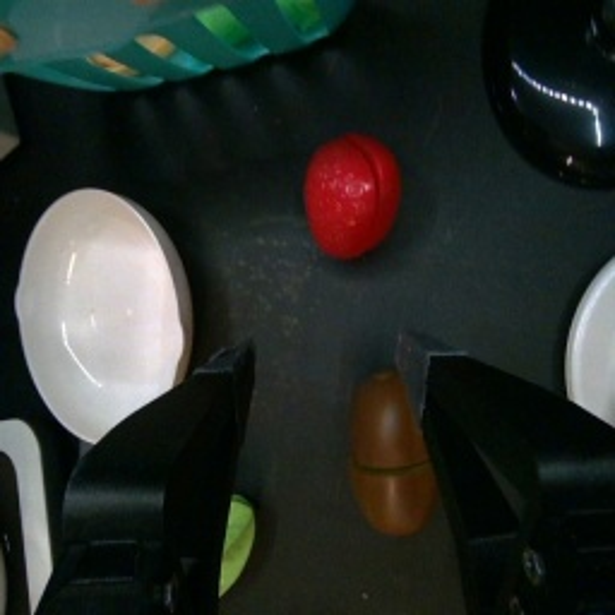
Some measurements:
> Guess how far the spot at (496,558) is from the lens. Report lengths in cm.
~9.9 centimetres.
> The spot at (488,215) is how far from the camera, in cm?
~18.6 centimetres.
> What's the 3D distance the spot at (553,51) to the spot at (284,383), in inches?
~7.1 inches.
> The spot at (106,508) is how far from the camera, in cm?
~7.0 centimetres.
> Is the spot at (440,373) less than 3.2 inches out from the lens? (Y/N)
N.
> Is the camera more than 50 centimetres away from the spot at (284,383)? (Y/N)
N.
